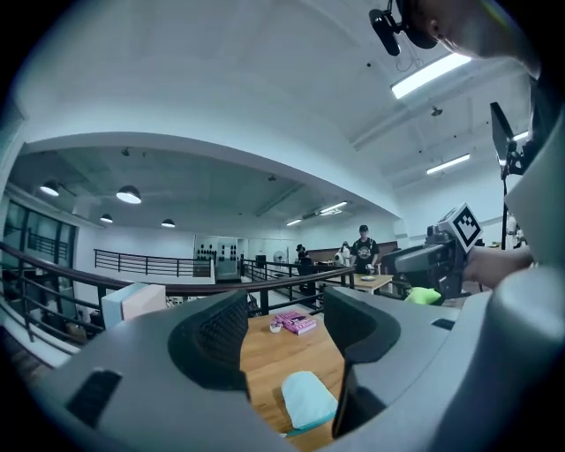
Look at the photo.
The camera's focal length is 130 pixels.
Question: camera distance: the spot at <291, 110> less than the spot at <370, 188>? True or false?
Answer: true

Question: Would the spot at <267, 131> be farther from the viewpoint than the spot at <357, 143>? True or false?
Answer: false

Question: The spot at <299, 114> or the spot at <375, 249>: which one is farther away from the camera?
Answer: the spot at <375, 249>

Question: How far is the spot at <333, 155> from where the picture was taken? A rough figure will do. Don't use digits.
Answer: six feet

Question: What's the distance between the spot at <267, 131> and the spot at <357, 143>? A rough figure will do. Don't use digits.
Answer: seven feet

